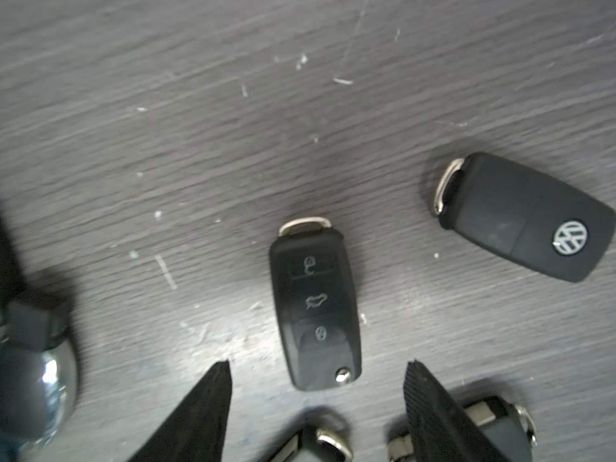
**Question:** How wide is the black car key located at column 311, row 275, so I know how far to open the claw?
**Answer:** 1.2 inches

